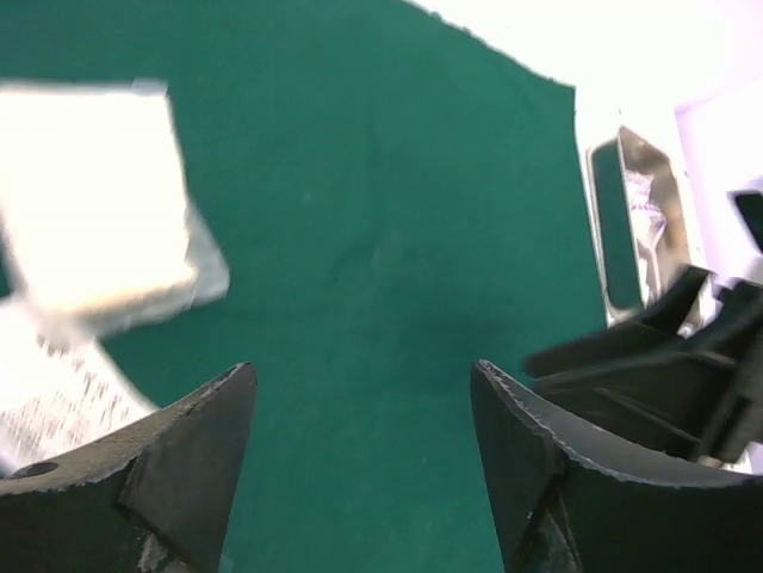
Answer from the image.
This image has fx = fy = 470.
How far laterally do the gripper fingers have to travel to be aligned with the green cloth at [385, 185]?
Right by 0.7 cm
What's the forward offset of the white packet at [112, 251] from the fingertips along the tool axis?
8.1 cm
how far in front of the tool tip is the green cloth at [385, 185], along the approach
21.4 cm
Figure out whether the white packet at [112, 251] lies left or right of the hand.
Left
